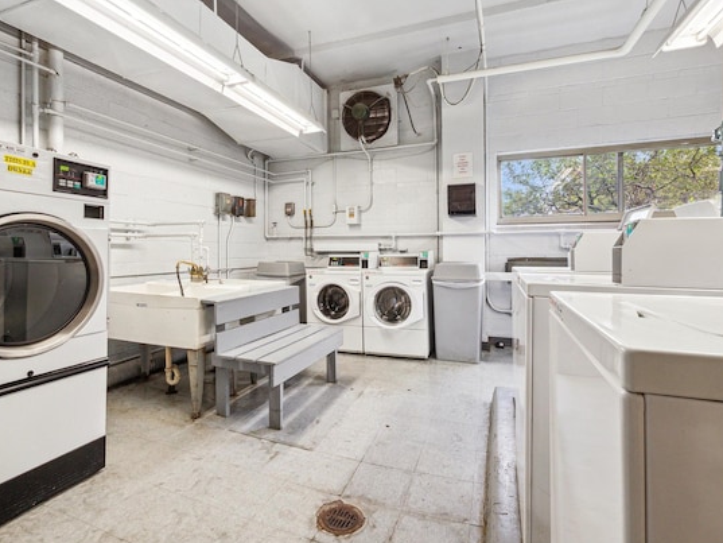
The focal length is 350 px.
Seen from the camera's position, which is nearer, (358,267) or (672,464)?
(672,464)

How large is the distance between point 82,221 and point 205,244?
226 centimetres

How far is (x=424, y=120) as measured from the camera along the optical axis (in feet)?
14.4

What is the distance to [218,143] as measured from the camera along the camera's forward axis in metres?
4.11

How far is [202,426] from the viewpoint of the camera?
2.33m

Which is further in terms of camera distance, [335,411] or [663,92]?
[663,92]

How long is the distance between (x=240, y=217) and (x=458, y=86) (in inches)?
121

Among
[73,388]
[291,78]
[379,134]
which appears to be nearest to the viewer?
[73,388]

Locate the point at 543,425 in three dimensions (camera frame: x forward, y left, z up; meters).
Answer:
(1.16, -0.58, -0.49)

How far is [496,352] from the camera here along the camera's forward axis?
4.12 m

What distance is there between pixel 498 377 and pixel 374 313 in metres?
1.35

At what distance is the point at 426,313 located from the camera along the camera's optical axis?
12.2 ft

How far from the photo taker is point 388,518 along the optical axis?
61.6 inches

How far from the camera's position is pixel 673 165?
3.71 metres

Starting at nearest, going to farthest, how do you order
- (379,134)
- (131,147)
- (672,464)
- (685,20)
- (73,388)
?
1. (672,464)
2. (73,388)
3. (685,20)
4. (131,147)
5. (379,134)

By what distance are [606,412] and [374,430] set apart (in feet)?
6.75

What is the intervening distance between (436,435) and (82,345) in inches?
80.4

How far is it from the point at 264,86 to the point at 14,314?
2.02 meters

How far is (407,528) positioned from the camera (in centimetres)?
151

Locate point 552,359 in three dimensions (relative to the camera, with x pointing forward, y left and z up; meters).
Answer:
(0.90, -0.48, -0.22)

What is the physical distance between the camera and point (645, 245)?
114 cm

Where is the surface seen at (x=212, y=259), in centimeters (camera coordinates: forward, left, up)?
(402, 173, 14)

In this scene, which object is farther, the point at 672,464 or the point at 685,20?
the point at 685,20
